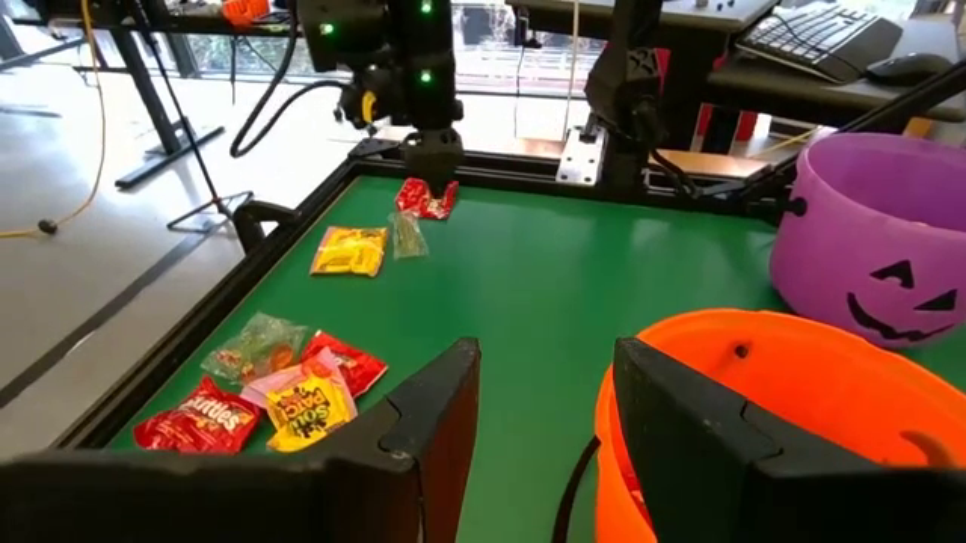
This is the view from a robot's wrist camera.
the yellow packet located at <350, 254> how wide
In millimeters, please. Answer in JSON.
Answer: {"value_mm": 72}
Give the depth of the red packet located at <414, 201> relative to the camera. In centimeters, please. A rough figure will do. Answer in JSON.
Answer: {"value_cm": 61}
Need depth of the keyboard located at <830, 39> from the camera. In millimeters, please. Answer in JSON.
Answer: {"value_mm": 844}
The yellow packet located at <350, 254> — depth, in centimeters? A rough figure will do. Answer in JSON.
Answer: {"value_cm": 52}
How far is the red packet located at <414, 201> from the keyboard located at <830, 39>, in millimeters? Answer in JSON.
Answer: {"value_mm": 797}
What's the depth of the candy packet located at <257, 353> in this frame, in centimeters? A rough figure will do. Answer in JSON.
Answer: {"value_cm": 41}
